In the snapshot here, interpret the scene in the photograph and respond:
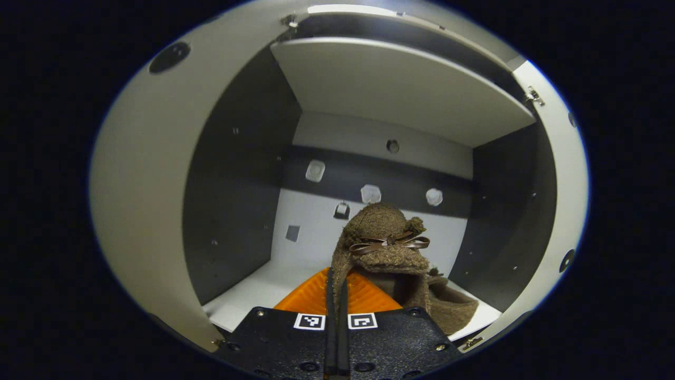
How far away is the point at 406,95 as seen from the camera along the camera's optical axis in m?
0.243

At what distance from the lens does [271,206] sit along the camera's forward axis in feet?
1.069

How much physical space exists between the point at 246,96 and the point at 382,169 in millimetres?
293

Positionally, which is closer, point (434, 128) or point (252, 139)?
point (252, 139)

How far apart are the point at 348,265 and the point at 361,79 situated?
30.5cm

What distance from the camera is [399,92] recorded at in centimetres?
24.0

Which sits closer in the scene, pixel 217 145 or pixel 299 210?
pixel 217 145

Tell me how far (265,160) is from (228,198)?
0.360 feet

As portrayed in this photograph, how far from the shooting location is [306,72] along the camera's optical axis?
219 mm

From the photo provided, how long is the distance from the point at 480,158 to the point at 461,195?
0.128 meters

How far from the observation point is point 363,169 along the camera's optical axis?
13.64 inches

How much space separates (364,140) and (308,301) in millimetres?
345

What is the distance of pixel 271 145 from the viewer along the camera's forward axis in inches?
10.60

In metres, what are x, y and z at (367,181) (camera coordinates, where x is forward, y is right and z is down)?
(0.345, 0.062, -0.026)

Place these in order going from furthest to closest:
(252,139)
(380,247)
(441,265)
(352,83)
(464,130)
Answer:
(441,265) → (464,130) → (352,83) → (252,139) → (380,247)

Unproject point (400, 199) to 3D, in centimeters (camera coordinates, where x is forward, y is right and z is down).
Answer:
(34.2, 13.5, 1.8)

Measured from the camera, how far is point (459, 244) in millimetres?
332

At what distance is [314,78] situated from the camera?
23.9cm

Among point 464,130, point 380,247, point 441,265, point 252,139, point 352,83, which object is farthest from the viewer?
point 441,265

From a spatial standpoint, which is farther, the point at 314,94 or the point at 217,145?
the point at 314,94

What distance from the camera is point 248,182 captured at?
0.227 meters

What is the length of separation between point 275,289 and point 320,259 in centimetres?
12.7

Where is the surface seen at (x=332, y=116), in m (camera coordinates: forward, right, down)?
(0.355, -0.011, -0.198)
